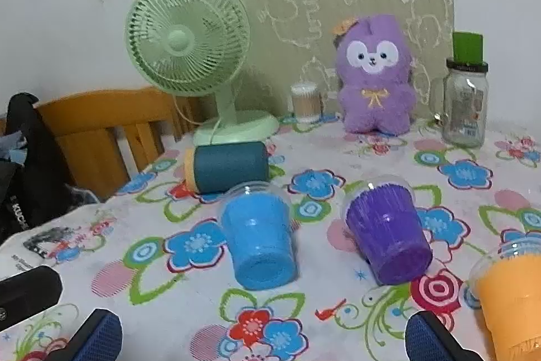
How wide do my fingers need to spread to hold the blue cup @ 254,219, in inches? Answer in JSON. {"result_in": 2.3}
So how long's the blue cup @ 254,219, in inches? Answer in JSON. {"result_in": 4.1}
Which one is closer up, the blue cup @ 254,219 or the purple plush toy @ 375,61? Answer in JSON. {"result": "blue cup"}
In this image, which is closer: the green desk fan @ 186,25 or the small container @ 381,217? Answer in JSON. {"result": "small container"}
